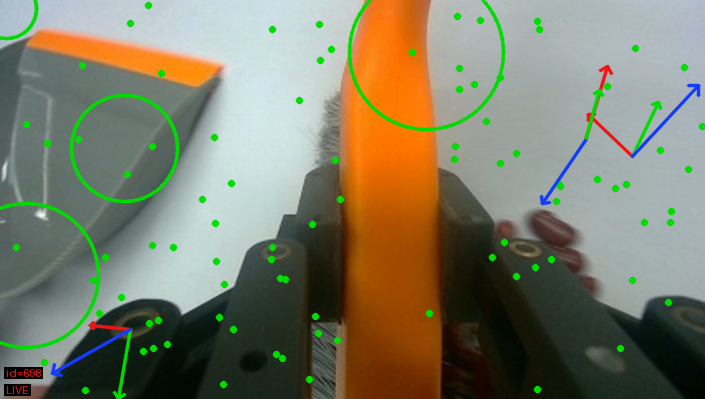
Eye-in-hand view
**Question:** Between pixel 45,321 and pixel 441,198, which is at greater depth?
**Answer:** pixel 45,321

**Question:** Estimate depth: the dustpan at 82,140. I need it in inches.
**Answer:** 8.4

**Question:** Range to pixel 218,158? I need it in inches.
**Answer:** 6.8

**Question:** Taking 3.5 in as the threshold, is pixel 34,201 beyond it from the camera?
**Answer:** yes

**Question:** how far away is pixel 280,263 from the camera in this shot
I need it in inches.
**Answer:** 2.8

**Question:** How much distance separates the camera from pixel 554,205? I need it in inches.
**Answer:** 4.6

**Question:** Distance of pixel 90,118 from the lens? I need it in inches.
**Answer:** 8.3

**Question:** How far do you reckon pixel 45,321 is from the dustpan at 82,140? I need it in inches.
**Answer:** 4.1

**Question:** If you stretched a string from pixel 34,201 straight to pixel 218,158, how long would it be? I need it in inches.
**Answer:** 5.5

